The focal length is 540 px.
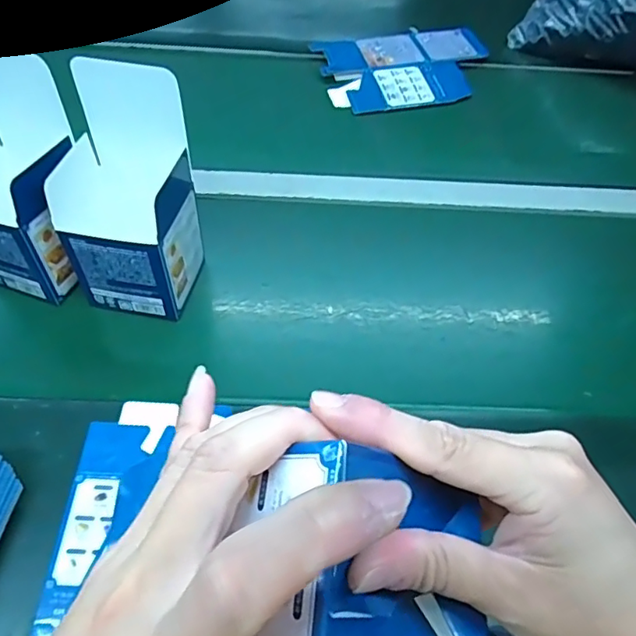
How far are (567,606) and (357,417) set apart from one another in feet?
0.286

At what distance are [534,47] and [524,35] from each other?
0.080 feet

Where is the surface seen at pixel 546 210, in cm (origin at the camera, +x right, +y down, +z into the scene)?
(24.3, -11.5, 56.9)

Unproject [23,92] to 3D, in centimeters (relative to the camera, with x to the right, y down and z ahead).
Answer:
(-22.0, -16.9, 40.0)

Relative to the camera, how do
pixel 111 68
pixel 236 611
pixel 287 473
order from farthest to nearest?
pixel 111 68 → pixel 287 473 → pixel 236 611

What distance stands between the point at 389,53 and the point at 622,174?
0.378 m

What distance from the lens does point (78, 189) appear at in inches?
16.06

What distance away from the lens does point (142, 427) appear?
1.281ft

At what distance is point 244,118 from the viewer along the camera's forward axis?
669 mm

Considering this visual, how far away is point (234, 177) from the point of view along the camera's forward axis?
0.577 metres

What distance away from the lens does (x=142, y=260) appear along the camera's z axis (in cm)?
41.6

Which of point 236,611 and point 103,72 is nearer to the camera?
point 236,611

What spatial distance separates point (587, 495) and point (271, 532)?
10.8 cm

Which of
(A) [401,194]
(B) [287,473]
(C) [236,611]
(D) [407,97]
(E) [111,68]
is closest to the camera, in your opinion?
(C) [236,611]

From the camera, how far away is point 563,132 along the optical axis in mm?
772

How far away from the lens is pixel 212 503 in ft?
0.476

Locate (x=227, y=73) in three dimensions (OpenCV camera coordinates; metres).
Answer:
(-0.116, -0.311, 0.682)

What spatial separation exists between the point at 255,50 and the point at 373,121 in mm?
200

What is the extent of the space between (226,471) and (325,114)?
1.955 feet

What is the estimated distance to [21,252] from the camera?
1.393 feet

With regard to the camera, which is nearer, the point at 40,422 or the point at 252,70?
the point at 40,422

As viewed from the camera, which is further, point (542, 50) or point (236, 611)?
point (542, 50)

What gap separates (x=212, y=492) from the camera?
0.146 metres
